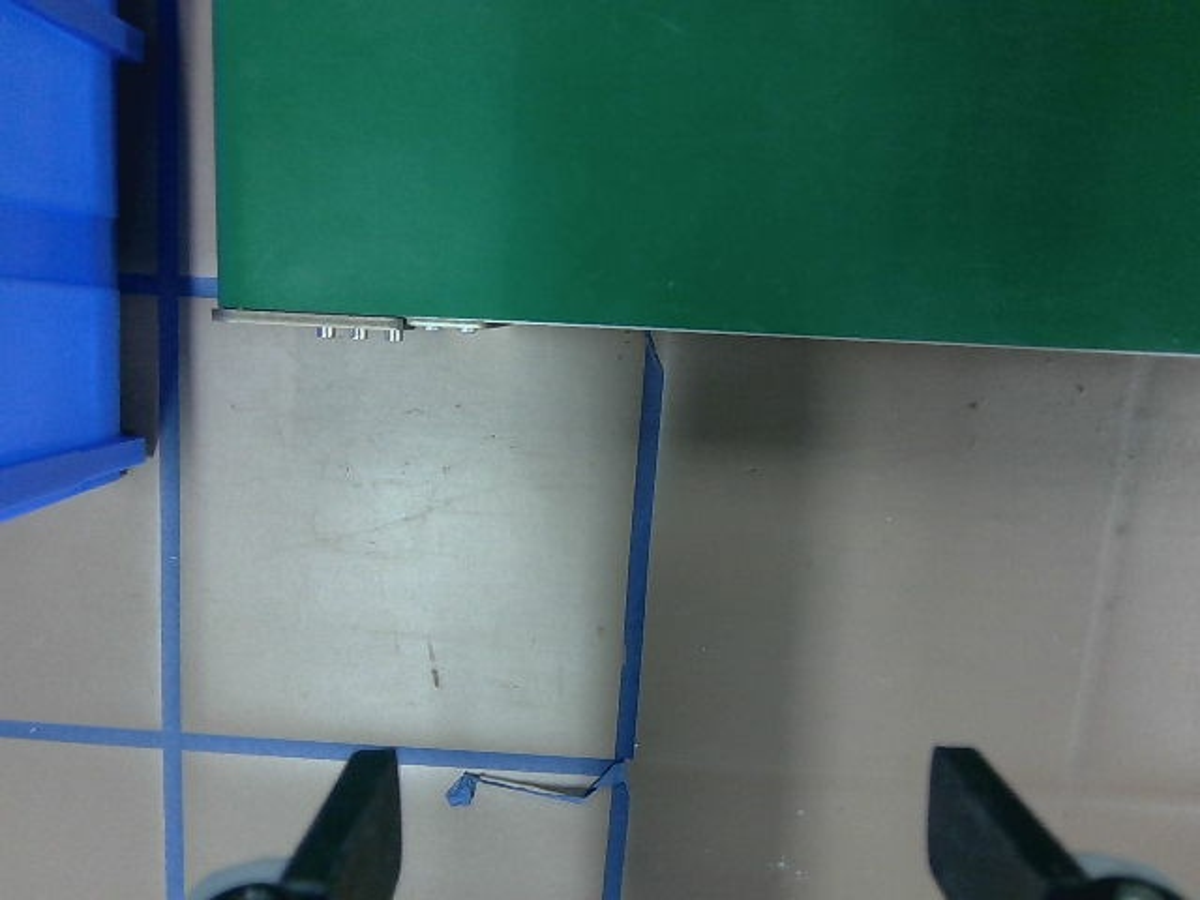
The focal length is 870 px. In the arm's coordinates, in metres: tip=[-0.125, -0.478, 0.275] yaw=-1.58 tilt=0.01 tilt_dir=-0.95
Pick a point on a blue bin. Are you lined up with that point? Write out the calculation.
Blue bin: at (64, 445)
Spot straight below the gripper: (629, 506)
Gap right in the picture ≈ -0.249 m
Gap up in the picture ≈ 0.042 m
Picture right, in the arm's axes = (cos(yaw), sin(yaw)) = (cos(-1.58), sin(-1.58)) = (-0.009, -1.000)
Picture up, in the arm's axes = (-sin(yaw), cos(yaw)) = (1.000, -0.009)
Move = gap right × picture right + gap up × picture up = -0.249 × (-0.009, -1.000) + 0.042 × (1.000, -0.009) = (0.044, 0.249) m
Target = tip + move = (-0.125, -0.478) + (0.044, 0.249) = (-0.081, -0.229) m
Length of the move = √(0.044² + 0.249²) = 0.253 m
Lined up (within 0.02 m)? 0.253 ≥ 0.02, so no
